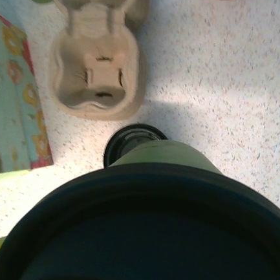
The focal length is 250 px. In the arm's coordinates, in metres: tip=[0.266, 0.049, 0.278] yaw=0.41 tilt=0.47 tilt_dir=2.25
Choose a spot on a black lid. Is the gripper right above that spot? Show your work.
Black lid: pixel (163, 251)
Where the gripper would land: (176, 174)
Gap right in the image ≈ 0.008 m, after correcting for the viewing angle (in raw pixels, the point is left of the landing spot)
Gap up in the image ≈ 0.014 m, after correcting for the viewing angle (in raw pixels, the point is below the landing spot)
Image right, in the arm's axes = (cos(yaw), sin(yaw)) = (cos(0.41), sin(0.41)) = (0.917, 0.399)
Image up, in the arm's axes = (-sin(yaw), cos(yaw)) = (-0.399, 0.917)
Move = gap right × image right + gap up × image up = 0.008 × (0.917, 0.399) + 0.014 × (-0.399, 0.917) = (0.002, 0.016) m
Target = tip + move = (0.266, 0.049) + (0.002, 0.016) = (0.268, 0.065) m
Length of the move = √(0.002² + 0.016²) = 0.016 m
Lined up (within 0.02 m)? 0.016 < 0.02, so yes
